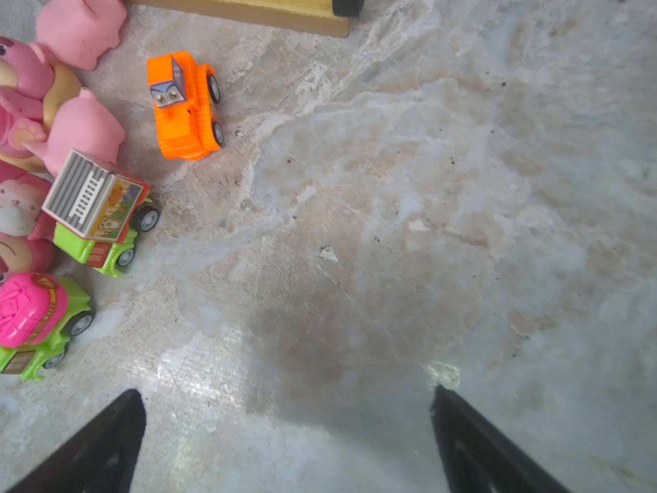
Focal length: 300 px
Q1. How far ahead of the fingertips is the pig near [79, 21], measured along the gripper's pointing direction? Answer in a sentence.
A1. The fingertips would draw even with the pig near [79, 21] after a forward move of 5.0 in.

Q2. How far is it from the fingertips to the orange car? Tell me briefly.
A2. Distance from the fingertips to the orange car: 5.1 in.

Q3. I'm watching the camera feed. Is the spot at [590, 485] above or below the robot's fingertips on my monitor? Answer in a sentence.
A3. The spot at [590, 485] appears below the robot's fingertips in the photo.

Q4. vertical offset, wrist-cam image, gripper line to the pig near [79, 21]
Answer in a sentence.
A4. From the hand camera's perspective, the pig near [79, 21] is offset from the gripper centerline by 4.3 in up.

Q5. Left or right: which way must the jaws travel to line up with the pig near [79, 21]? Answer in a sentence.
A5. To reach the pig near [79, 21], the hand has to go left.

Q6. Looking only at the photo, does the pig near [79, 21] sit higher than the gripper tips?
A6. Yes.

